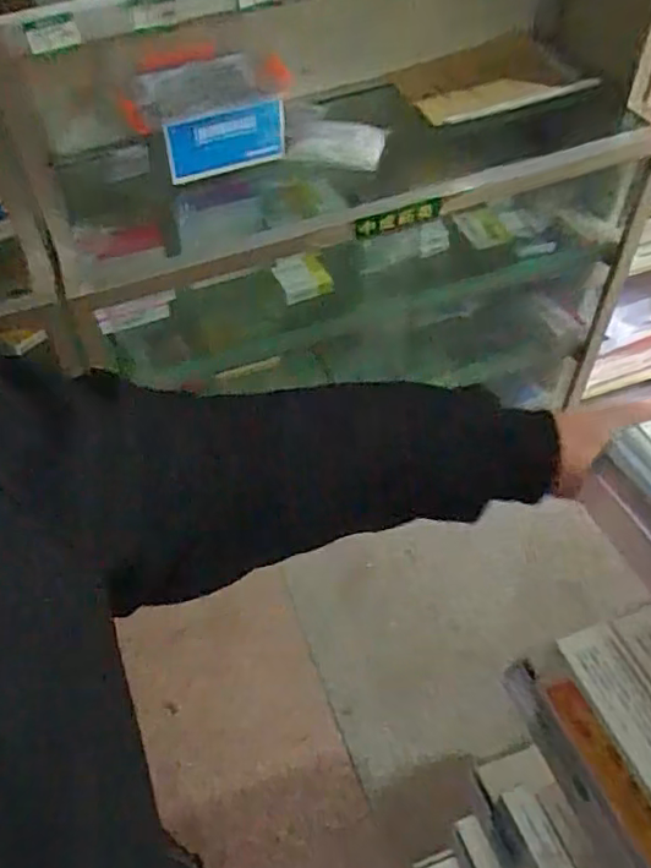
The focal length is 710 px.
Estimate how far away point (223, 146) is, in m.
1.075
